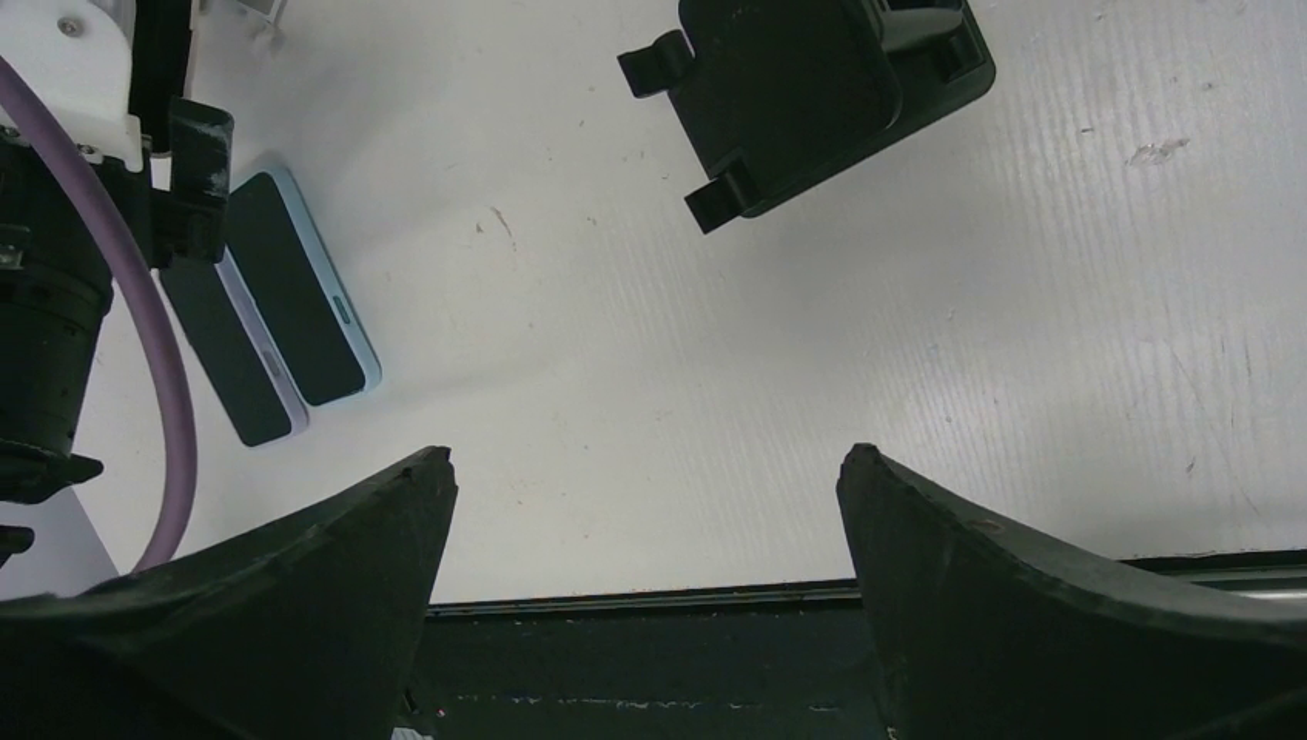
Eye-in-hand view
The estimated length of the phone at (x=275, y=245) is 5.8 inches.
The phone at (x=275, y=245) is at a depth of 16.6 inches.
